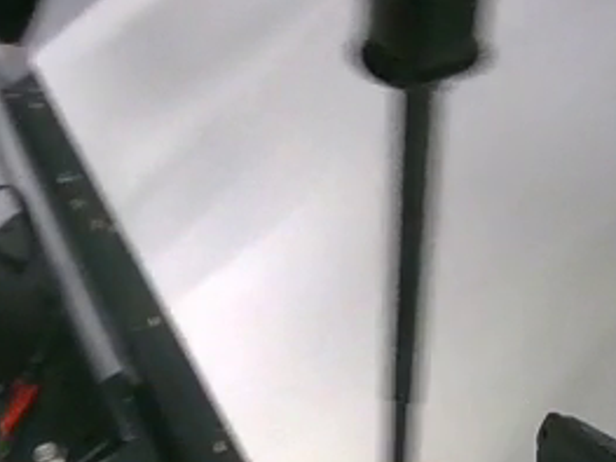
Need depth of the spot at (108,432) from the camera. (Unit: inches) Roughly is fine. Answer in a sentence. The spot at (108,432) appears at a camera distance of 18 in.
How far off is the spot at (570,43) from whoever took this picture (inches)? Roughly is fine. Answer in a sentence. The spot at (570,43) lies at roughly 19 in from the camera.
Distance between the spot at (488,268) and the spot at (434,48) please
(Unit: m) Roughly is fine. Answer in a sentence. From the spot at (488,268) to the spot at (434,48) it is 0.29 m.
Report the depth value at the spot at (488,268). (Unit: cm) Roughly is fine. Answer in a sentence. From the lens, the spot at (488,268) is about 42 cm away.
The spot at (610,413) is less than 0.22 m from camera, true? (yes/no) No.
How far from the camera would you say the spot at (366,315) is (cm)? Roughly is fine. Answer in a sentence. The spot at (366,315) appears at a camera distance of 44 cm.
